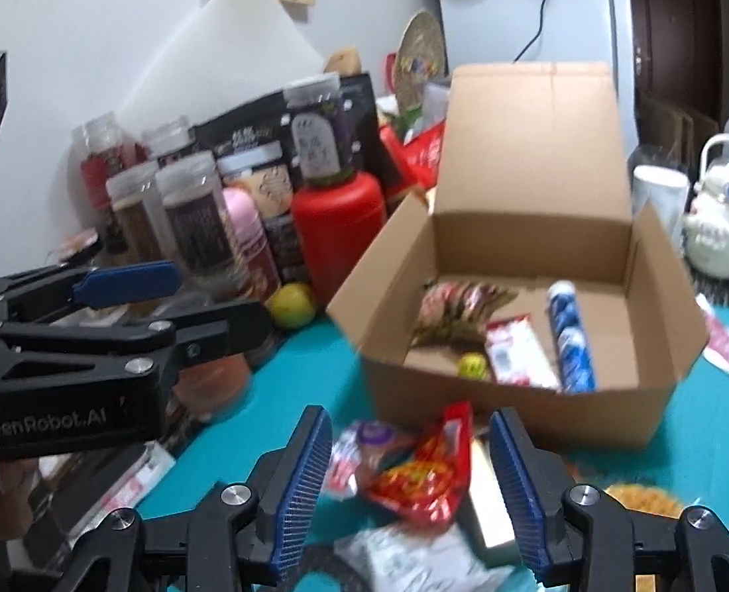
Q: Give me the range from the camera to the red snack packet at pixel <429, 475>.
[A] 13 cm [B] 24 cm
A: [B]
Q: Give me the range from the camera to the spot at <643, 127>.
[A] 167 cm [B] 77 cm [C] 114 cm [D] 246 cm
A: [C]
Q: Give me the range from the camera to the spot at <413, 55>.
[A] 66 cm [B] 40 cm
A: [A]
